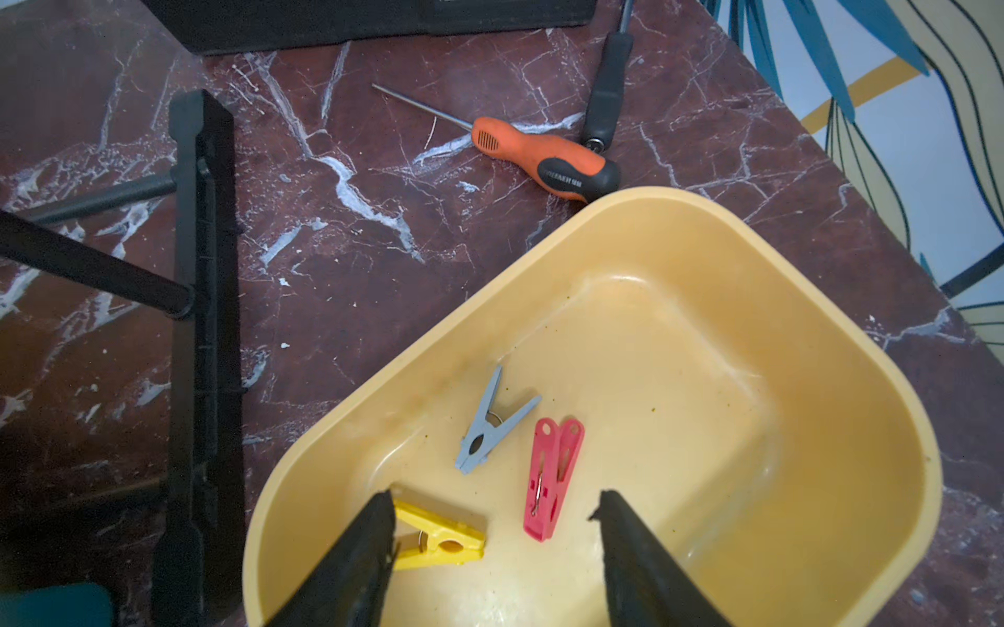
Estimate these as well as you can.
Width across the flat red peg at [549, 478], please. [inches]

0.8 inches

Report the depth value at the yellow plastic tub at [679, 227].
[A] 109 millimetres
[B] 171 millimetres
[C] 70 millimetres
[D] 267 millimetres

B

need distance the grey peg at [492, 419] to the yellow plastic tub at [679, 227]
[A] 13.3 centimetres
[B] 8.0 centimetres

A

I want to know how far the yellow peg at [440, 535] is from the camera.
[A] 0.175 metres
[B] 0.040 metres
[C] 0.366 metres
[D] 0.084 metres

A

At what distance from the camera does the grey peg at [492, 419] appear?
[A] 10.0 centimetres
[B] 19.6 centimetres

B

